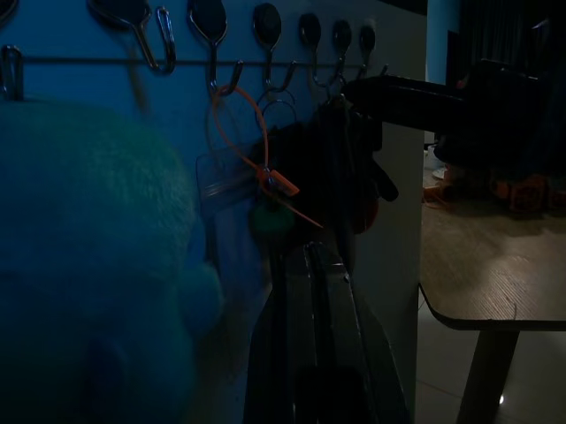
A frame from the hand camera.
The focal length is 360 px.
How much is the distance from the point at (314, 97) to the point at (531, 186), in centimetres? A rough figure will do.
It's about 63 centimetres.
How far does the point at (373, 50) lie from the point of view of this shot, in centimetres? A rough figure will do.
That's 30 centimetres.
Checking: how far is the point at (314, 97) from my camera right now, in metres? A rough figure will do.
Close to 0.24 metres.
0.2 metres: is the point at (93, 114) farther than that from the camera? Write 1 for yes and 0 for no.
0
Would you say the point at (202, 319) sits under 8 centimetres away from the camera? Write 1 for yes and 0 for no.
0
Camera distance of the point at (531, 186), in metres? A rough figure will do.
Roughly 0.67 metres.
